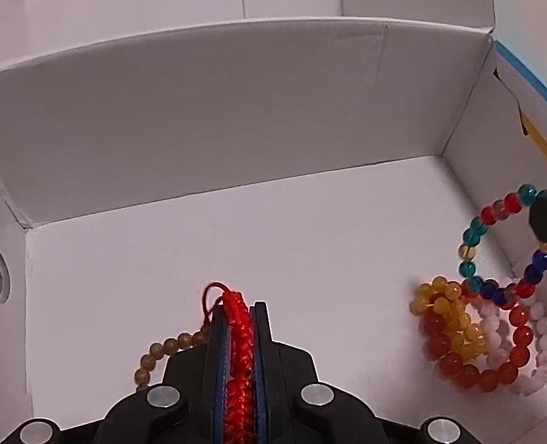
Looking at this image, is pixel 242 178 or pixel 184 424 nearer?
pixel 184 424

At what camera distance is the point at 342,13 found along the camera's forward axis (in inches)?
16.41

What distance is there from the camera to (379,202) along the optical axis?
28.1cm

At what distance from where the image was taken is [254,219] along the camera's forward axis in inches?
10.28

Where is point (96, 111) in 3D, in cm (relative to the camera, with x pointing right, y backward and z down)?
(-9.0, -19.0, -5.7)

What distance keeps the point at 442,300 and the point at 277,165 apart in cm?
13.8

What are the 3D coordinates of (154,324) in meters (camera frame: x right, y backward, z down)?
(-0.065, -0.211, 0.057)

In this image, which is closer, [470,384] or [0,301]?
[0,301]

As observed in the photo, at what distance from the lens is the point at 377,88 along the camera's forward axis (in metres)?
0.241

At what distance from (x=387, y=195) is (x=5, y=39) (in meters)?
0.313

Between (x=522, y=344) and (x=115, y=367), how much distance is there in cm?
23.6

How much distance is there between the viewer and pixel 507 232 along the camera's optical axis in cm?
26.1

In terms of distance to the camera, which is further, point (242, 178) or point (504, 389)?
point (242, 178)

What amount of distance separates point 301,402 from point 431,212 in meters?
0.239

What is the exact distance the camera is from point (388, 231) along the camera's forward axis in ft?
0.874

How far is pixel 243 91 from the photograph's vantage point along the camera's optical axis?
0.700 feet

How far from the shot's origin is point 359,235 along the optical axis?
0.860 feet

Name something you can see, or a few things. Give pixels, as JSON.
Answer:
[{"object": "red braided cord bracelet", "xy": [241, 402]}]
